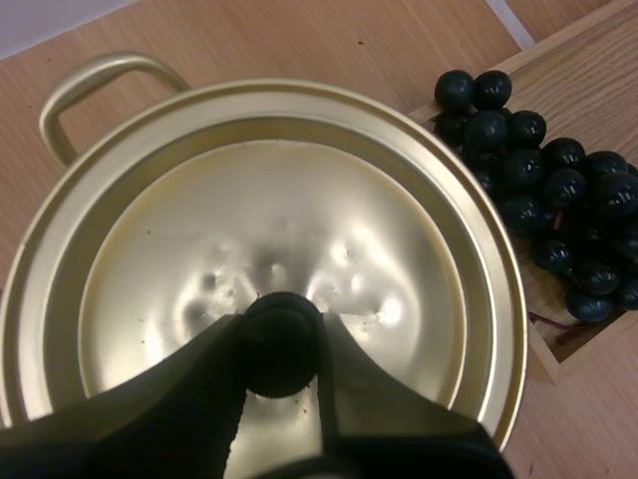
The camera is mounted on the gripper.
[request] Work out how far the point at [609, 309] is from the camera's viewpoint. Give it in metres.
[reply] 0.198 metres
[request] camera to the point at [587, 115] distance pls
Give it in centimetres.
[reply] 24.2 centimetres
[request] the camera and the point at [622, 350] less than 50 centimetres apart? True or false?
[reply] True
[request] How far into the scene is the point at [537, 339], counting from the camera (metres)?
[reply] 0.198 metres
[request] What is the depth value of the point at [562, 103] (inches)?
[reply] 9.5 inches
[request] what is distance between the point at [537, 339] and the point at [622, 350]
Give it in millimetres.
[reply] 76 millimetres
